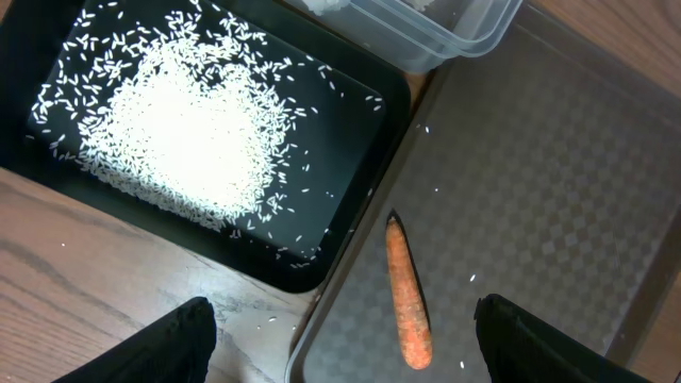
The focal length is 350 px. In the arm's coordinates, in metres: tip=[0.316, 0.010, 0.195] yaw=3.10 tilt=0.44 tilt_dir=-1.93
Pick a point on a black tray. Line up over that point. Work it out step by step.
Black tray: at (36, 26)
Going straight down, the gripper lands at: (306, 221)
Offset right in the picture ≈ -0.194 m
Offset up in the picture ≈ 0.144 m
Picture right, in the arm's axes = (cos(yaw), sin(yaw)) = (cos(3.10), sin(3.10)) = (-0.999, 0.042)
Picture up, in the arm's axes = (-sin(yaw), cos(yaw)) = (-0.042, -0.999)
Move = offset right × picture right + offset up × picture up = -0.194 × (-0.999, 0.042) + 0.144 × (-0.042, -0.999) = (0.188, -0.152) m
New position = tip + move = (0.316, 0.010) + (0.188, -0.152) = (0.504, -0.142) m
Length of the move = √(0.188² + (-0.152)²) = 0.242 m
Already lined up (within 0.02 m)? 0.242 ≥ 0.02, so no
